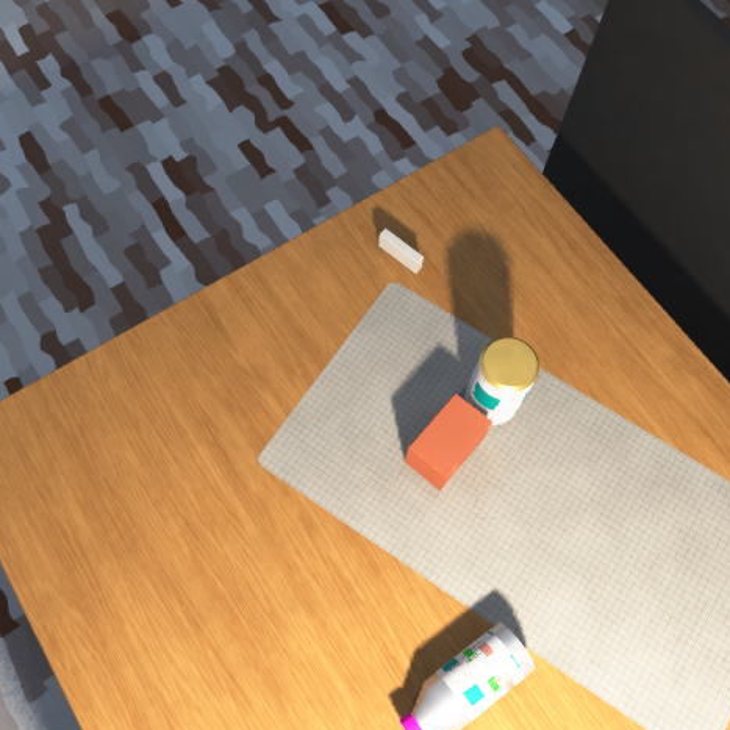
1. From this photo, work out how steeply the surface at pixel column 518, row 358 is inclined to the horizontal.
0°.
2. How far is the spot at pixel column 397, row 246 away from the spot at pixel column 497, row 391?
26 centimetres.
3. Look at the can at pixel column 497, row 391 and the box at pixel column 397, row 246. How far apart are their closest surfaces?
17 centimetres.
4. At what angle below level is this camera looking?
67°.
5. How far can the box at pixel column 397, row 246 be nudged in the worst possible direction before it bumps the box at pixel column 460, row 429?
19 centimetres.
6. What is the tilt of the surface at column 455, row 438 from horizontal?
0°.
